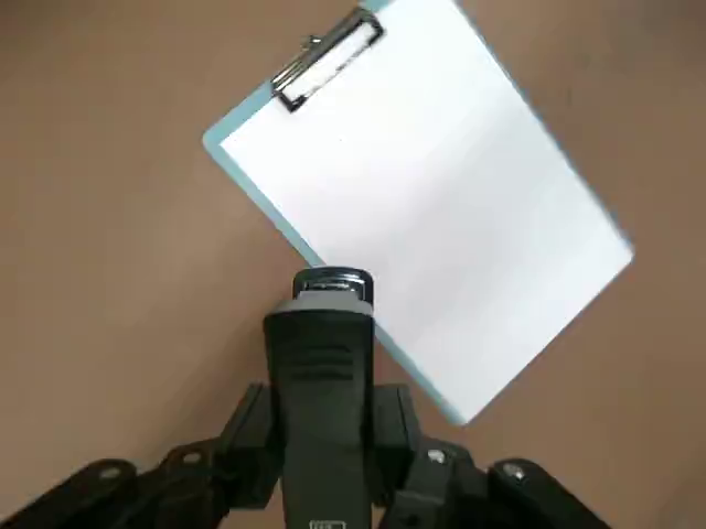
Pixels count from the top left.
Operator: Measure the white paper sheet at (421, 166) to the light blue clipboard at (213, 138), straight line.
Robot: 0.157 m.
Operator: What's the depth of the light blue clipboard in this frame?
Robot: 0.305 m.
